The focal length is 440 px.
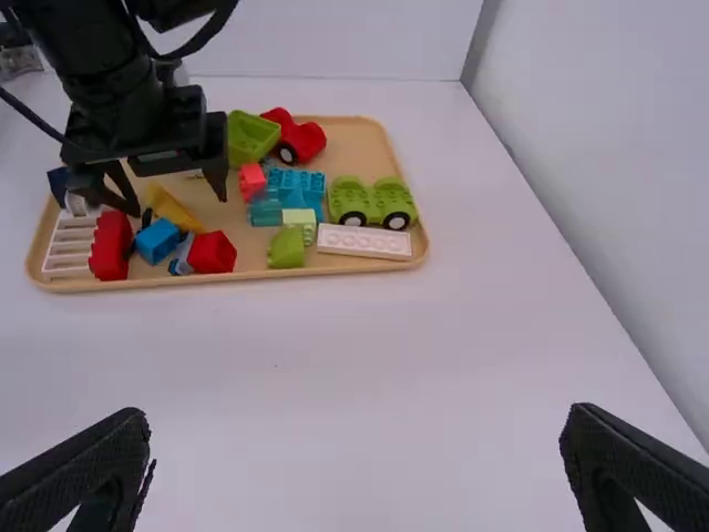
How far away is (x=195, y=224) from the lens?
1.380 feet

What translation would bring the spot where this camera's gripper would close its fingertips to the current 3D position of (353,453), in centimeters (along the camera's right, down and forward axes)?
(-0.2, 10.2, 22.9)

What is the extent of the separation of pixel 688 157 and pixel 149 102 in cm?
45.3

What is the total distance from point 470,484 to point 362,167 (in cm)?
36.8

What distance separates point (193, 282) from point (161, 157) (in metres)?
0.117

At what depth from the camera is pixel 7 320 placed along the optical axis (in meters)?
0.355

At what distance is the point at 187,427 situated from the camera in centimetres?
32.0

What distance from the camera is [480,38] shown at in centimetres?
69.0

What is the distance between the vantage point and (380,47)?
65.8cm

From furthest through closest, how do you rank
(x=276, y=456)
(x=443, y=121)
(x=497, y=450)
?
(x=443, y=121) → (x=497, y=450) → (x=276, y=456)

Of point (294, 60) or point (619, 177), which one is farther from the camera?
point (294, 60)

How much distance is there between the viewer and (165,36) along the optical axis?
0.583m

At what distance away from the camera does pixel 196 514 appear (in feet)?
0.938

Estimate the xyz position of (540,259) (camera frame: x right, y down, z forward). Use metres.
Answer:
(0.205, -0.013, 0.483)

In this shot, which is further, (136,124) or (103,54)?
(136,124)

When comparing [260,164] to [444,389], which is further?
[260,164]

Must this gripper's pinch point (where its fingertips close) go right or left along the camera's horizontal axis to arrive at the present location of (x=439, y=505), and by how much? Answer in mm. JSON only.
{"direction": "right", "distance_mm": 59}

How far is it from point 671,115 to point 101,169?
0.505 m

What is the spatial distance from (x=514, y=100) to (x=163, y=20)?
512mm

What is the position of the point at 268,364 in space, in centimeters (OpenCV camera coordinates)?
(-7.2, 7.7, 36.1)

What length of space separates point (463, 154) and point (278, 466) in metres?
0.461

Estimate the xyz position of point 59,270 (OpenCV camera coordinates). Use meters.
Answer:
(-0.256, 0.000, 0.371)

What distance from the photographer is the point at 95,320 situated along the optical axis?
14.39 inches

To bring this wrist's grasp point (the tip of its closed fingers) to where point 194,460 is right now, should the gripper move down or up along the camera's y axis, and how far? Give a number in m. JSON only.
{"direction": "down", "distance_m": 0.100}

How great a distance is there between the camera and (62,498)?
68mm

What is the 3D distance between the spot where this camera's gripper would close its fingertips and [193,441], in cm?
26.6

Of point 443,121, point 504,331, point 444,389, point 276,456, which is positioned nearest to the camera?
point 276,456
